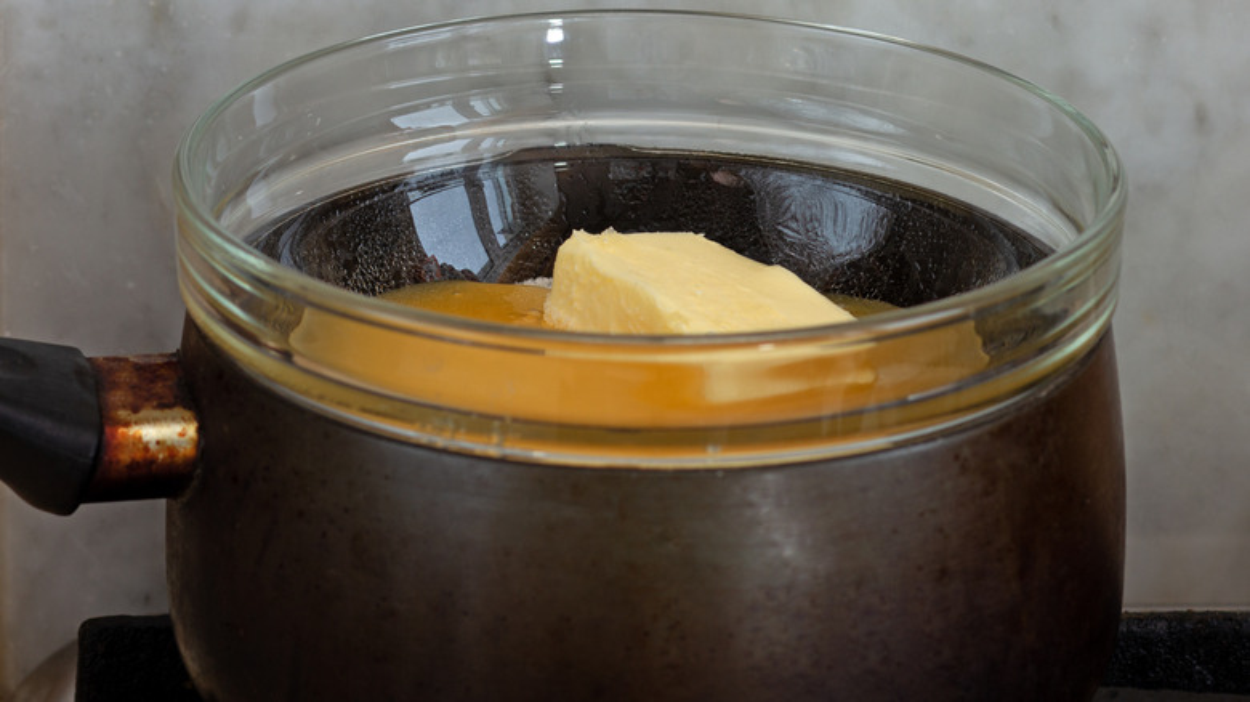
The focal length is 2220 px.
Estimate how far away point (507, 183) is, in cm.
49.0
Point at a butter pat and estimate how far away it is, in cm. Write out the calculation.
Location: (675, 287)
Endpoints: (553, 278), (851, 316)
Span in the image = sqrt((851 - 553)^2 + (316 - 278)^2) = 300 px
True span: about 5.8 cm
Depth = focal length * true span / span in the image = 2220 * 5.8 / 300 = 42.9 cm
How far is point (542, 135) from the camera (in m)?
0.50
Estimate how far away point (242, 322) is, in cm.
38.6
